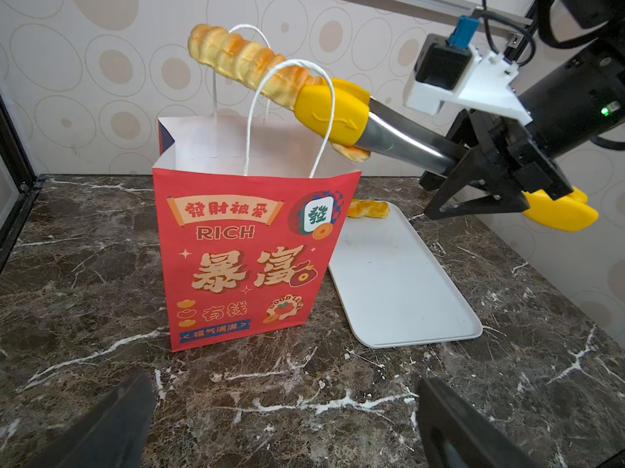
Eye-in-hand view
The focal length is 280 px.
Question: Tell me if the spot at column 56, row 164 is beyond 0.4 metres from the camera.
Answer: Yep.

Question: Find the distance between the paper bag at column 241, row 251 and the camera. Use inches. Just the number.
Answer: 12.3

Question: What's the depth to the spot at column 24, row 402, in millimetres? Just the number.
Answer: 288

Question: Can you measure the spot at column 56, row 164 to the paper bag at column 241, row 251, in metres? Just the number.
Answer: 0.579

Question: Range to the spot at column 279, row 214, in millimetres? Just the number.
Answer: 300

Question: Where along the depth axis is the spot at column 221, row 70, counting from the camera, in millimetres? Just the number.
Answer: 252

